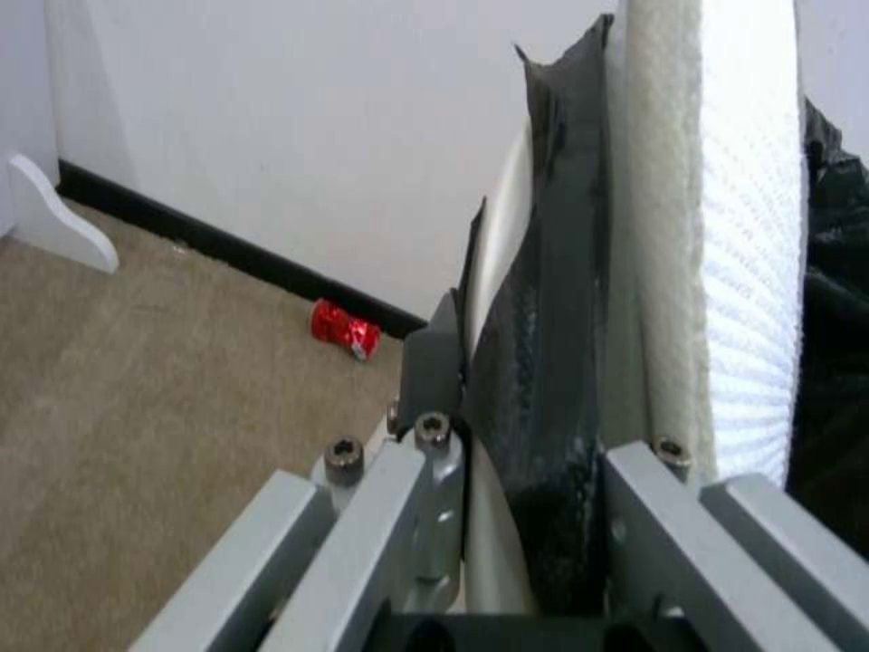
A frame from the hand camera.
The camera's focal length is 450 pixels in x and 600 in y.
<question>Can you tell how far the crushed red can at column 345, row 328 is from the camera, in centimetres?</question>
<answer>About 86.2 centimetres.</answer>
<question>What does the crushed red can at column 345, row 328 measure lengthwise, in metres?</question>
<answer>About 0.132 metres.</answer>
